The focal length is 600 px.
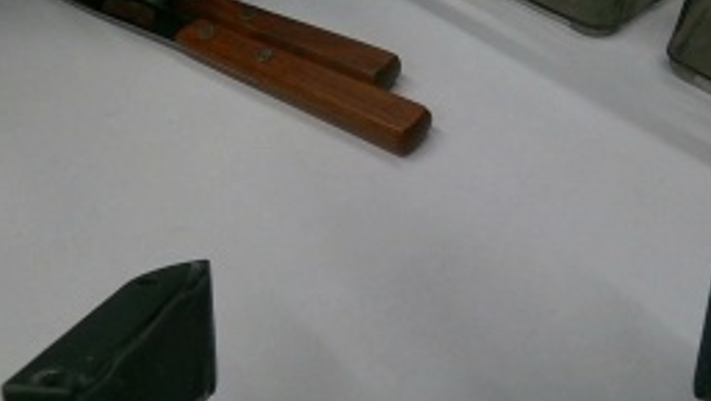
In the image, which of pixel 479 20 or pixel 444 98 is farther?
pixel 479 20

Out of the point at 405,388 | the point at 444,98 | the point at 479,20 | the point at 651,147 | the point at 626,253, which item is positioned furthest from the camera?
the point at 479,20

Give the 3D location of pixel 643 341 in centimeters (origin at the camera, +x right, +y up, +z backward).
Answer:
(6.6, -3.2, -13.1)

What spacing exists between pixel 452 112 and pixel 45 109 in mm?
134

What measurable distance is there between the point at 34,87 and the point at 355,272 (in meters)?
0.14

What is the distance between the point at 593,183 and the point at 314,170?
80 mm

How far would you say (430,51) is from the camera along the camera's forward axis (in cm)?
21.5

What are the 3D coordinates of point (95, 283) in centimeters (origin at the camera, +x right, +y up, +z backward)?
(-6.5, -2.1, -15.5)

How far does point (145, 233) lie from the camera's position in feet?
0.54

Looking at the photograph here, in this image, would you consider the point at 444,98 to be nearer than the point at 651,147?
No

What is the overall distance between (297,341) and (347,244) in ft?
0.10

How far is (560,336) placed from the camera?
134 mm

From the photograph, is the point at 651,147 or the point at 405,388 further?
the point at 651,147

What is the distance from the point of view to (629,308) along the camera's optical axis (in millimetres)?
137

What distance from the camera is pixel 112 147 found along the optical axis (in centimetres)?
19.1

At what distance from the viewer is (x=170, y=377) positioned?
0.07 m

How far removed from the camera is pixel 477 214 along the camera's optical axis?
0.529 feet

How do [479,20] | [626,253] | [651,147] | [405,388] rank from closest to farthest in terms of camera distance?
1. [405,388]
2. [626,253]
3. [651,147]
4. [479,20]

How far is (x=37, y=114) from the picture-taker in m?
0.21

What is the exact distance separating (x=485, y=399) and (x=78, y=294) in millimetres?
102

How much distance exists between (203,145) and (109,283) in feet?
0.18

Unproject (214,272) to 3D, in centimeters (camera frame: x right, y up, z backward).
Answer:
(-3.6, -1.8, -15.4)

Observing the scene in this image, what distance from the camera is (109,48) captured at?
0.760 ft
